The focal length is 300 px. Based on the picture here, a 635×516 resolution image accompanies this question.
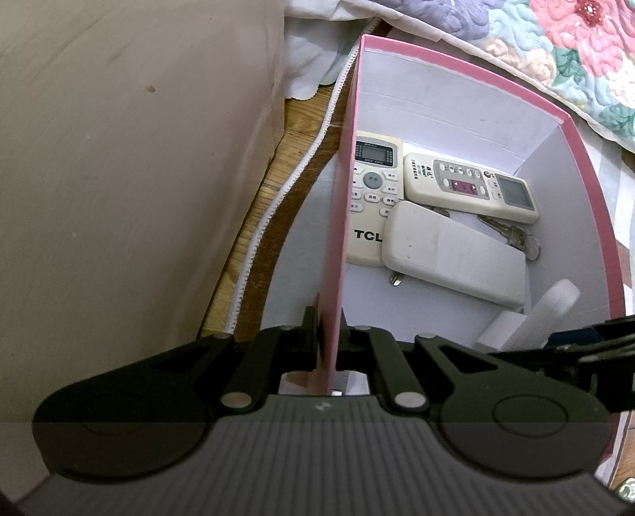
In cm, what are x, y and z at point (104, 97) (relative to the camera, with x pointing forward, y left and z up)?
(6.0, 6.3, 4.2)

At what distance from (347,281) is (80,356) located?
0.574 feet

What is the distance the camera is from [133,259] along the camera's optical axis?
0.102m

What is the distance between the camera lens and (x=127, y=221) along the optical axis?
0.092 metres

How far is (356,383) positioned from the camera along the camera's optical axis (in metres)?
0.167

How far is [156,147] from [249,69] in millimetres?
80

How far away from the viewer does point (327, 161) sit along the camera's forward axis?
0.253 metres

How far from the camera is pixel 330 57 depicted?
261mm

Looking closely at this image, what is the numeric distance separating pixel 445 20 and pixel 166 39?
0.768 ft

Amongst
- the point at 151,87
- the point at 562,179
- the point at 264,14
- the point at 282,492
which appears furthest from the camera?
the point at 562,179

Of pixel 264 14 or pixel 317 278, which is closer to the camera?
pixel 264 14

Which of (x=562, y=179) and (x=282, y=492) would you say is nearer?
(x=282, y=492)

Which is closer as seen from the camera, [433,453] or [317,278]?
[433,453]

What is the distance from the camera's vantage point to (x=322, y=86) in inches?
11.56

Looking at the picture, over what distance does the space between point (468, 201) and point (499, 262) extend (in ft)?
0.189

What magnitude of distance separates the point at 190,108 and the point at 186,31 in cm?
3.5

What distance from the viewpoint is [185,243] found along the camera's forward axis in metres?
0.143

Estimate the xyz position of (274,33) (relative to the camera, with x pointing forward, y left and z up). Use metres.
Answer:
(0.152, 0.031, 0.133)

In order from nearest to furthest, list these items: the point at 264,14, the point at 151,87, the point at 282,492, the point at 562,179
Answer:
the point at 282,492, the point at 151,87, the point at 264,14, the point at 562,179

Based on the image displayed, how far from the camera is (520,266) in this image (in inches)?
8.65

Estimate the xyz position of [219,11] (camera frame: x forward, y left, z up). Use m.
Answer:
(0.091, 0.044, 0.098)

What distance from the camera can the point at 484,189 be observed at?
233mm

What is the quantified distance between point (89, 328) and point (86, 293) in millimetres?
15
